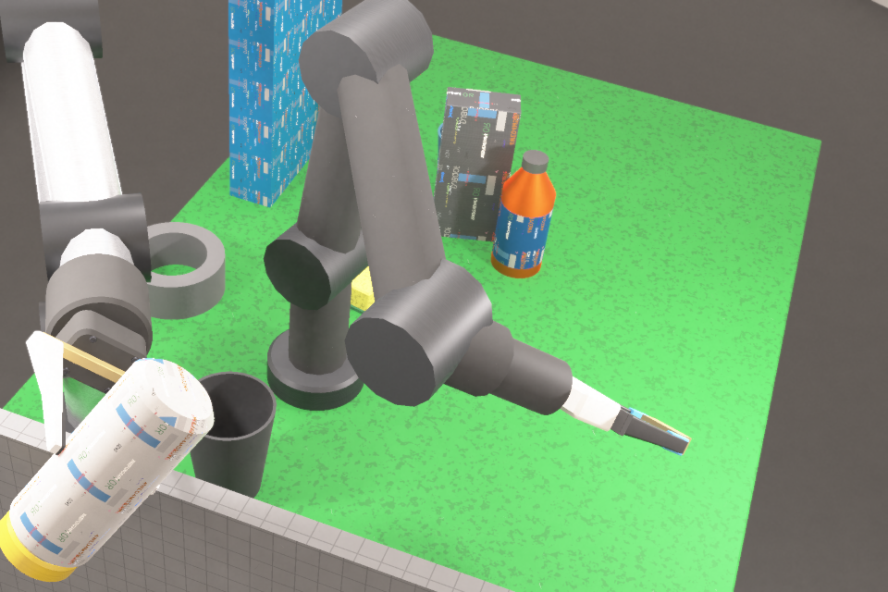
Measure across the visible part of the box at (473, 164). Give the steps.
Actual size ≈ 8.6 cm
Edge pixels: (439, 160), (510, 169)
Apparent size = √((510 - 439)² + (169 - 160)²) = 72 px
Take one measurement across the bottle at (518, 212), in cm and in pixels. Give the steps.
Actual size ≈ 6.1 cm
Edge pixels: (499, 209), (550, 219)
Apparent size = √((550 - 499)² + (219 - 209)²) = 52 px
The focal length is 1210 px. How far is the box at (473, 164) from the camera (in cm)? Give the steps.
Distance from the camera = focal length · actual size / apparent size = 1210 · 8.6 / 72 = 144.5 cm
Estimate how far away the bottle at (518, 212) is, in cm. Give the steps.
Distance from the camera = focal length · actual size / apparent size = 1210 · 6.1 / 52 = 141.9 cm
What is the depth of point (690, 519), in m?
1.213
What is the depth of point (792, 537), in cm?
220.7
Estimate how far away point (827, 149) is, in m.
3.225
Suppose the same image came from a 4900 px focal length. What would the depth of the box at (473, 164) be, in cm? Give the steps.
Distance from the camera = focal length · actual size / apparent size = 4900 · 8.6 / 72 = 585.3 cm
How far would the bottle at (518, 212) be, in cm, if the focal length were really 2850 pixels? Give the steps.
Distance from the camera = focal length · actual size / apparent size = 2850 · 6.1 / 52 = 334.3 cm
